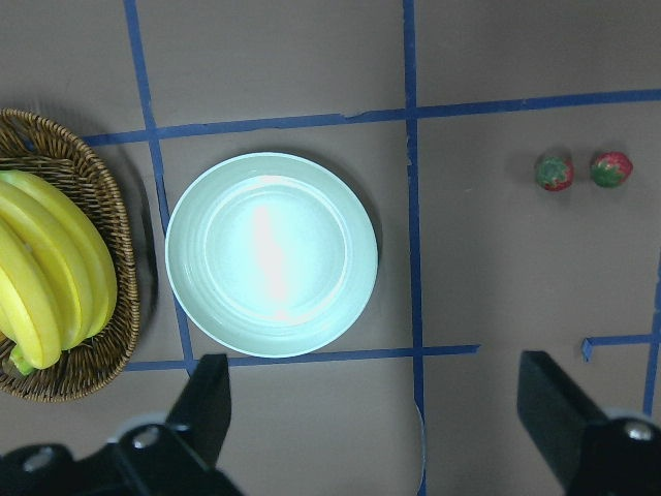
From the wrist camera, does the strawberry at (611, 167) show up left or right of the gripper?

right

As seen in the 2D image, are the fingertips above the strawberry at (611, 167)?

no

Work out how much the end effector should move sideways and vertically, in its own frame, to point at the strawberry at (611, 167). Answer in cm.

right 21.9, up 5.2

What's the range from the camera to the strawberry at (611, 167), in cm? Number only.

41.6

